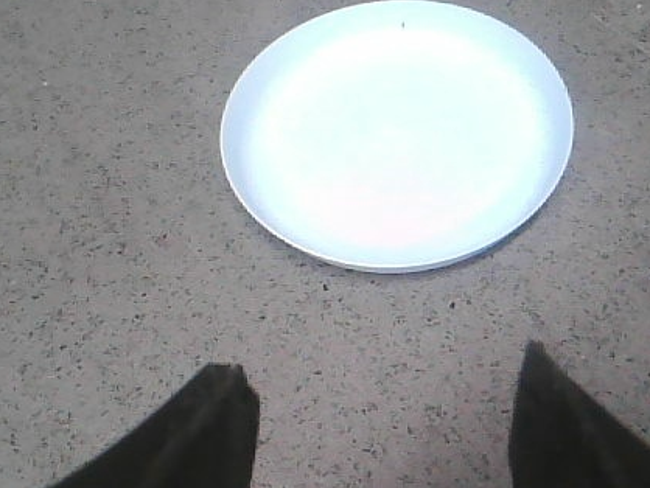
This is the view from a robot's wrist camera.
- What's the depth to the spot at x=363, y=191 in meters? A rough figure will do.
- It's about 0.39m away.
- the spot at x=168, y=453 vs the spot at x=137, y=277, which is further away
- The spot at x=137, y=277 lies farther out.
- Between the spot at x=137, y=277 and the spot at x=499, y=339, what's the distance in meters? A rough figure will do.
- Around 0.18m.
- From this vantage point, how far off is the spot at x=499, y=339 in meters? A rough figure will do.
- Close to 0.34m.
